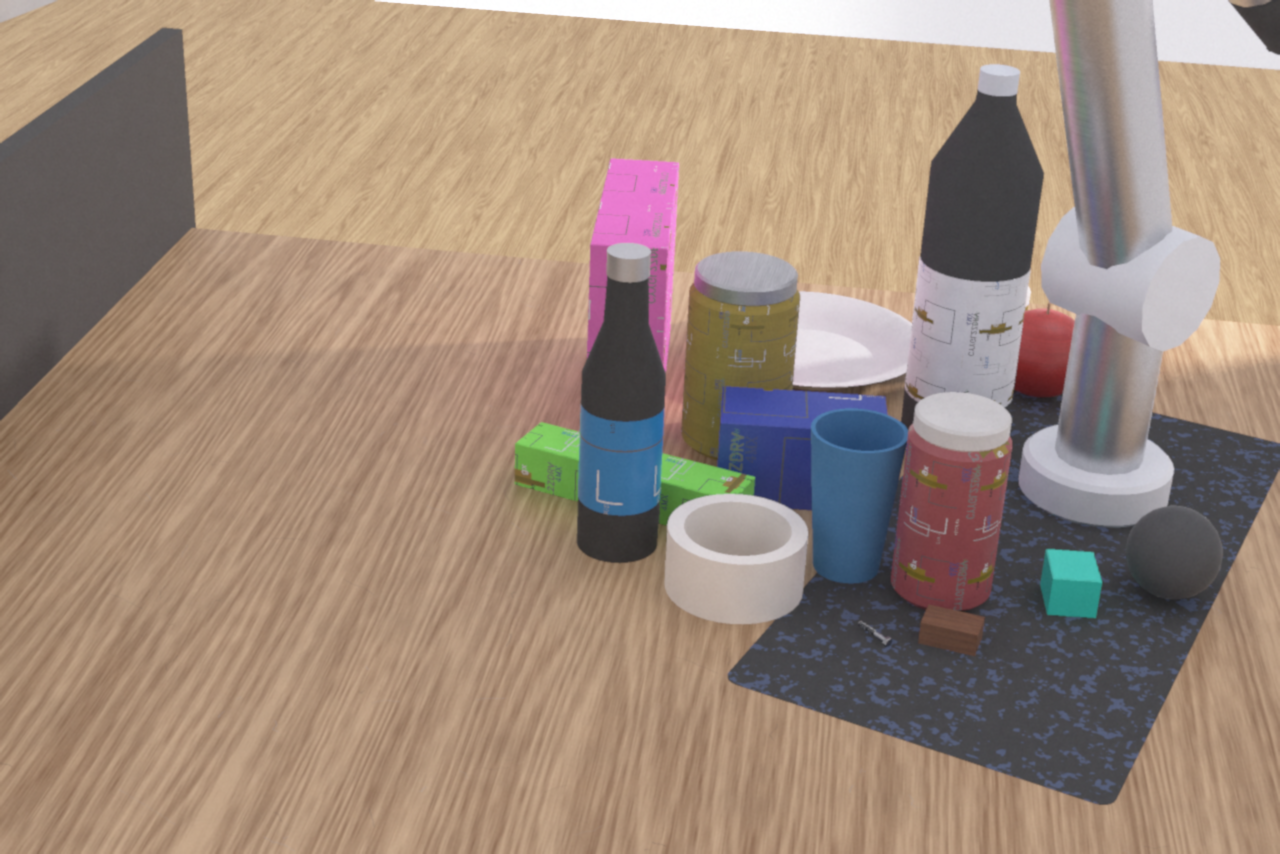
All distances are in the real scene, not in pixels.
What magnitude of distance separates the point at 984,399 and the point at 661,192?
1.278 ft

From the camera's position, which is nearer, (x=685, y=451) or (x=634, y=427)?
(x=634, y=427)

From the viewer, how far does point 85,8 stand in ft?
19.116

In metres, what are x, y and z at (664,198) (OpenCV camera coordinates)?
(0.020, -0.189, 1.564)

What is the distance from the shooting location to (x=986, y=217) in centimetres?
144.7

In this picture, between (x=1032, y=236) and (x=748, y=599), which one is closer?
(x=748, y=599)

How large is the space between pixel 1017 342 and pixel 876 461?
271 millimetres

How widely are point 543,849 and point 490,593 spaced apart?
0.278m

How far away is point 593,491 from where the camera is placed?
135.2 centimetres

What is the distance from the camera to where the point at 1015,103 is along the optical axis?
1.443 m

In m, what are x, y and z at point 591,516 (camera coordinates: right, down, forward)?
(-0.035, 0.064, 1.362)

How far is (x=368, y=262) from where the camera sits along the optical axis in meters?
1.863

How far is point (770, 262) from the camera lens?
4.918ft

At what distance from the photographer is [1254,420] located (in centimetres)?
162.7

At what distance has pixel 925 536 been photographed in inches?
51.23

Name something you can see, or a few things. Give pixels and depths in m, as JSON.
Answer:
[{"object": "block", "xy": [1070, 583], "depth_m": 1.318}, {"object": "jar", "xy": [736, 337], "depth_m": 1.462}]

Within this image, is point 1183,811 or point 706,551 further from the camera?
point 706,551

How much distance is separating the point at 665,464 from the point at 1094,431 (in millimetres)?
327
